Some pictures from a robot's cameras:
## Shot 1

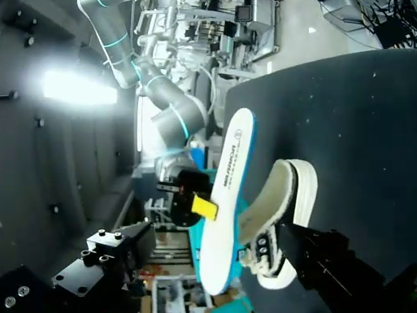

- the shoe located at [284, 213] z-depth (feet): 0.7
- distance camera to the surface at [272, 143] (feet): 1.2
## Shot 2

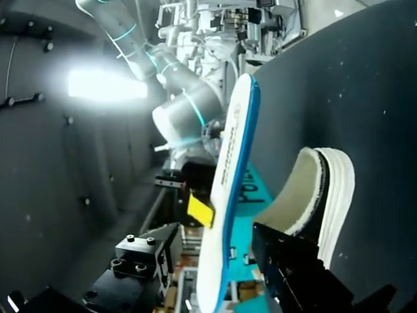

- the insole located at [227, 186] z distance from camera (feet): 0.4
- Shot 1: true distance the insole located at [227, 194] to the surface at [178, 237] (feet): 14.0
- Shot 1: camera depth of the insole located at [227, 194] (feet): 0.6
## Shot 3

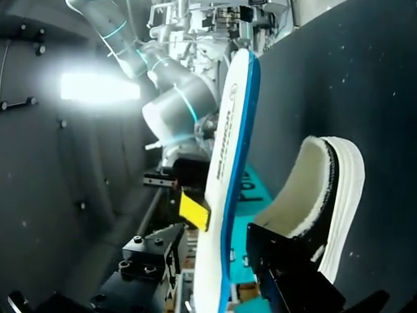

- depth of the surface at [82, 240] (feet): 7.1
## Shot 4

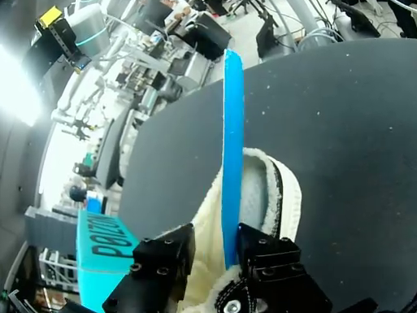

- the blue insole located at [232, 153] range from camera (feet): 0.3
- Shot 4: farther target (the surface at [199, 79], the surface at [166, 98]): surface at [166, 98]
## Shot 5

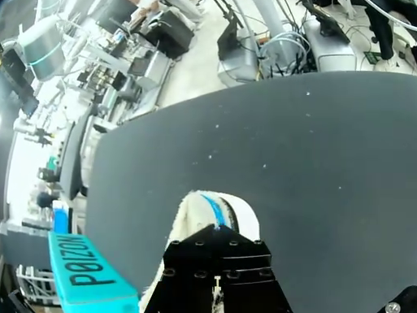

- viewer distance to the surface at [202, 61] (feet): 5.2
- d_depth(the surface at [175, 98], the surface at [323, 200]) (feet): 4.9
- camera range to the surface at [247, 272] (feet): 0.2
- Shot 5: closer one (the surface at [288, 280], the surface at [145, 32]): surface at [288, 280]
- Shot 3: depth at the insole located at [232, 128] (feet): 0.3
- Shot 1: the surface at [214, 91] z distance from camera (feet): 4.2
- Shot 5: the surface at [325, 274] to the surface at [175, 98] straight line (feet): 5.6
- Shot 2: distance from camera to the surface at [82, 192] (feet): 7.8
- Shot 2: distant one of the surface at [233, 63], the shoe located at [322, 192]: surface at [233, 63]
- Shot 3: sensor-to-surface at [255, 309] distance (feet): 3.4
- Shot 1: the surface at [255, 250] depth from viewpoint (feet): 0.7
